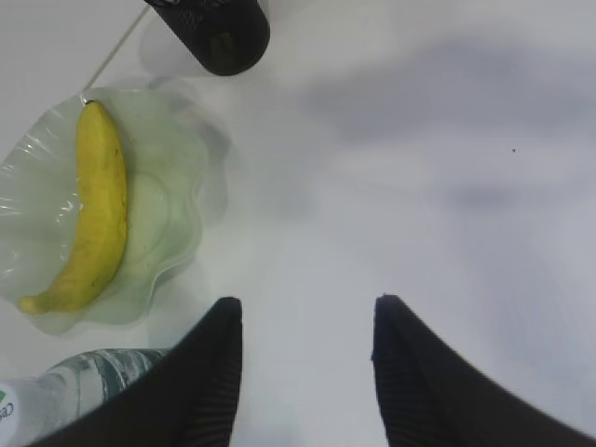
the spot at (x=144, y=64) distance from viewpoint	48.2cm.
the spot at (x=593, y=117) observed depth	34.4cm.
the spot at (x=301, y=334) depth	36.4cm.
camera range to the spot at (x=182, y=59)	47.0cm.
